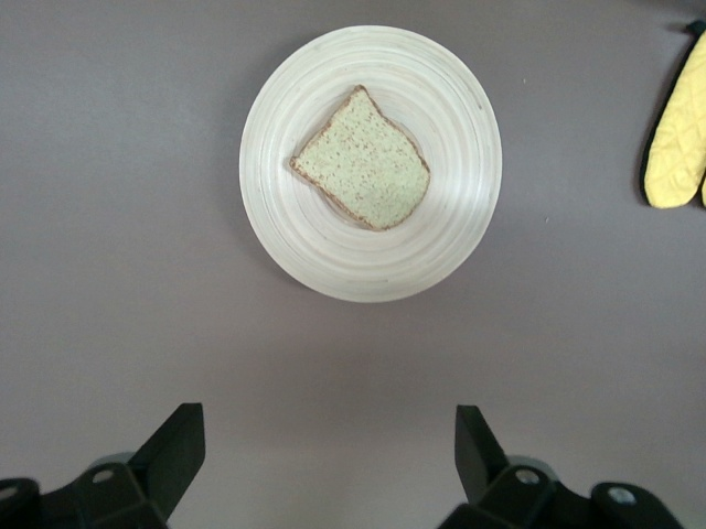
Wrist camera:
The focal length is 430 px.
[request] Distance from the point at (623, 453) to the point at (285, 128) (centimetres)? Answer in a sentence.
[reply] Measured point to point, the point at (285, 128) and the point at (623, 453) are 73.3 cm apart.
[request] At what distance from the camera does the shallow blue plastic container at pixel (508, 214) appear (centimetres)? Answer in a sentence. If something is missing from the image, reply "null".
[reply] null
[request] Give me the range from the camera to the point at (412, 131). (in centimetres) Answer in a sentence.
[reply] From the lens, the point at (412, 131) is about 50.1 cm away.
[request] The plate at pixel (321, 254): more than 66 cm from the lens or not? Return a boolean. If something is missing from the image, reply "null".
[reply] False
